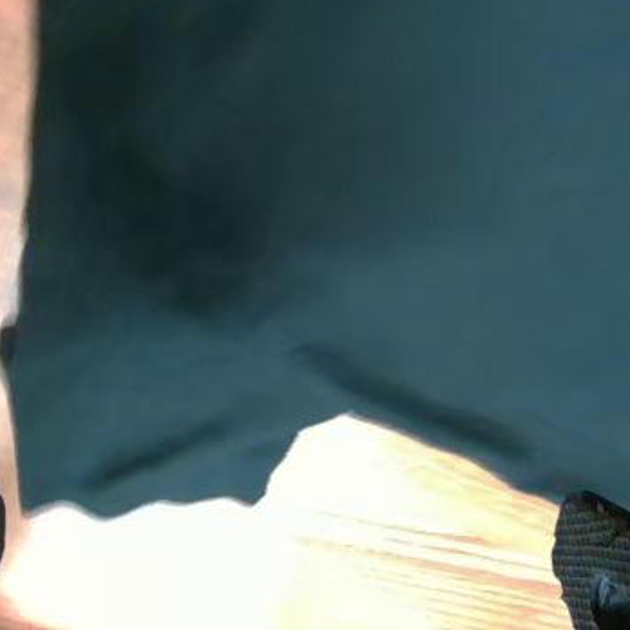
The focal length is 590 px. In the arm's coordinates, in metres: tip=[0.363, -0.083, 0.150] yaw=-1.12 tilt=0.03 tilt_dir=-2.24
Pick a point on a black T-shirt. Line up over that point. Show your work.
Black T-shirt: pixel (451, 205)
Where the gripper would land: (275, 208)
Gap right in the image ≈ 0.069 m
Gap up in the image ≈ 0.002 m
Image right, in the arm's axes = (cos(yaw), sin(yaw)) = (cos(-1.12), sin(-1.12)) = (0.436, -0.900)
Image up, in the arm's axes = (-sin(yaw), cos(yaw)) = (0.900, 0.436)
Move = gap right × image right + gap up × image up = 0.069 × (0.436, -0.900) + 0.002 × (0.900, 0.436) = (0.032, -0.061) m
New position = tip + move = (0.363, -0.083) + (0.032, -0.061) = (0.395, -0.144) m
Length of the move = √(0.032² + (-0.061)²) = 0.069 m
Lined up to begin with (within 0.02 m)? 0.069 ≥ 0.02, so no
